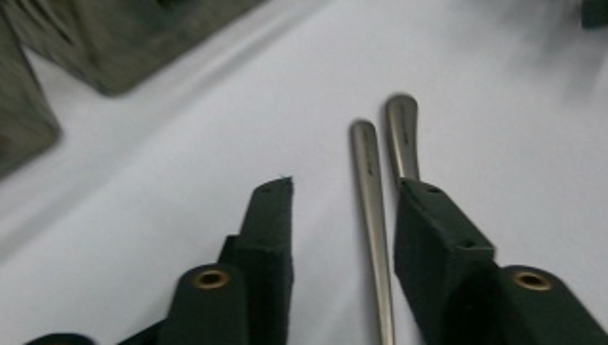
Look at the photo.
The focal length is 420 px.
Relative to the camera, the point at 42,164 sits at a depth of 7.0 inches.
The Euclidean distance from the point at 42,164 to the point at 206,75 measures 3.6 inches.
Relative to the camera, the point at 149,14 sits at a depth of 7.7 inches.
Between the point at 576,115 and the point at 0,124, the greater distance from the camera belongs to the point at 576,115.
The point at 391,134 is at a depth of 8.1 inches.
The distance separating the point at 0,124 and the point at 149,14 is roughly 3.2 inches.
